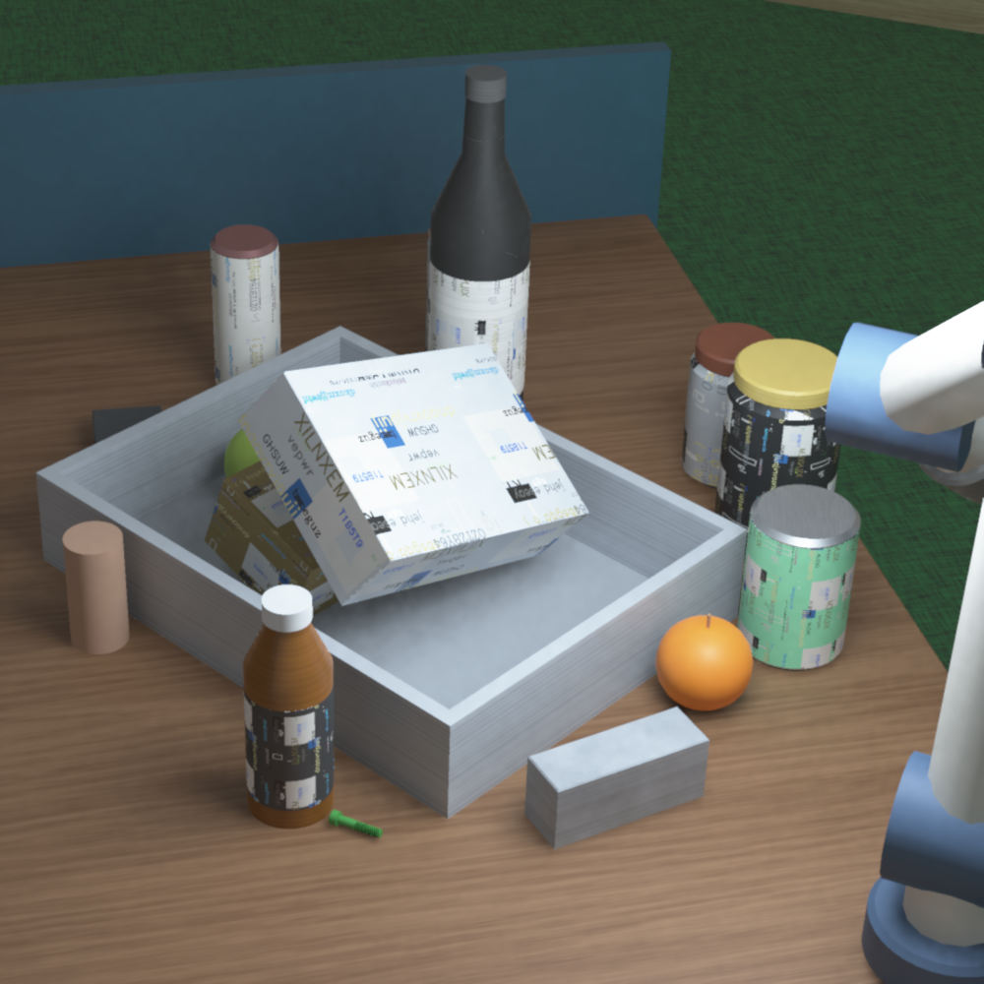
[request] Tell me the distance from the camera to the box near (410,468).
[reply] 5.0 ft
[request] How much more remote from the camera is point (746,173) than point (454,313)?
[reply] 6.5 ft
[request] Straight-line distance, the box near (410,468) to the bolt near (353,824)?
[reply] 0.8 ft
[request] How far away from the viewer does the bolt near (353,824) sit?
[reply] 4.7 ft
